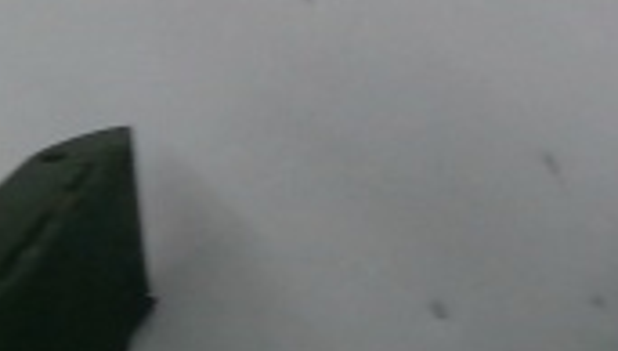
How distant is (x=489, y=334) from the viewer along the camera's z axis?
0.10 meters

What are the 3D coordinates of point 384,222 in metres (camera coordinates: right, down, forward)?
(0.011, 0.007, 0.112)

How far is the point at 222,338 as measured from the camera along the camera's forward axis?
0.10m

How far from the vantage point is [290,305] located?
0.11 meters

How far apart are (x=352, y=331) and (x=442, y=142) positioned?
0.03 m

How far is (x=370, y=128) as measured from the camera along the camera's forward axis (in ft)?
0.39

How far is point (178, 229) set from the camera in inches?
4.10

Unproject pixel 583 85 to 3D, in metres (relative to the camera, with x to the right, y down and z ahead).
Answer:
(0.043, -0.014, 0.120)

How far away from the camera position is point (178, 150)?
0.12 m

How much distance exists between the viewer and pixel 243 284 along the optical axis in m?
0.11

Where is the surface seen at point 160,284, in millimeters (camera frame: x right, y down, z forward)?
(-17, 13, 96)

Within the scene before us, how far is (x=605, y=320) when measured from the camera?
10.5 cm

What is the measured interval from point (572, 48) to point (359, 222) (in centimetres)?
4.5

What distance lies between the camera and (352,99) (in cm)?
12.0

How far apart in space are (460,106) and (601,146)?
22 mm

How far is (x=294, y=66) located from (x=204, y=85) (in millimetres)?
14

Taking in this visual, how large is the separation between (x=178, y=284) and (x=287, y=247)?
0.02 metres

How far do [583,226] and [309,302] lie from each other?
40mm
